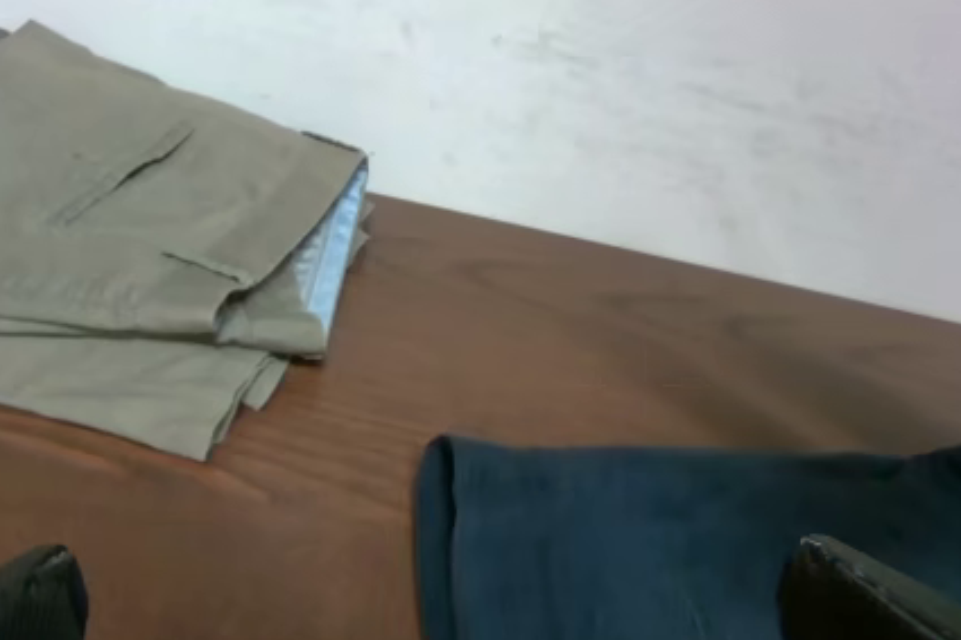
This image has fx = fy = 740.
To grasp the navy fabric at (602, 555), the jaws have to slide right.
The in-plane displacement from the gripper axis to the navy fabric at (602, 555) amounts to 72 millimeters to the right and 155 millimeters down.
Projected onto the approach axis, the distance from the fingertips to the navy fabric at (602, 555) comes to 166 millimeters.
